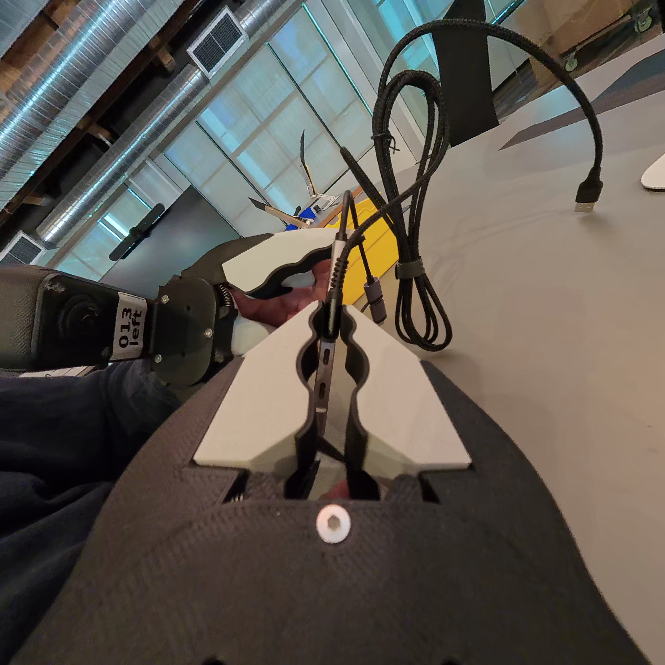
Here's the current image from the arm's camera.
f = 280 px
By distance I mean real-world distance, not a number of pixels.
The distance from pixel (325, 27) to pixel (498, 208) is 5.7m.
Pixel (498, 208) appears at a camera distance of 0.4m.
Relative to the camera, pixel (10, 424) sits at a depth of 0.3m.
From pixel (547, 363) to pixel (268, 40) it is 5.9m.
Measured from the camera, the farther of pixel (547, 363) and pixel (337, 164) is pixel (337, 164).
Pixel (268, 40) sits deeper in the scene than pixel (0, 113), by 1.8m.
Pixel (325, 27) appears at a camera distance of 4.1m.
